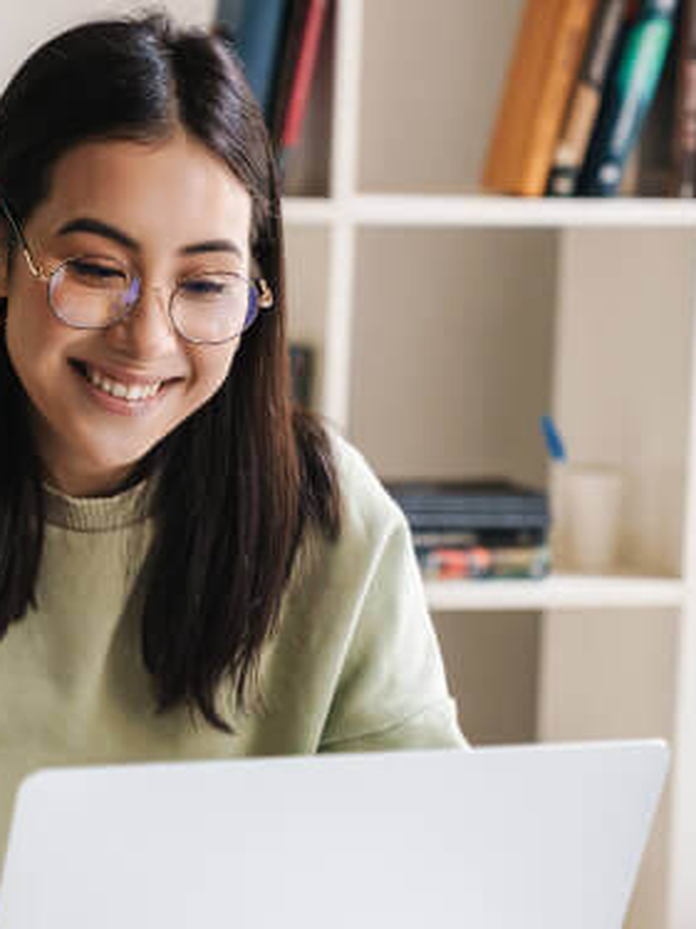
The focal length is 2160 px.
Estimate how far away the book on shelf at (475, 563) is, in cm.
230.1
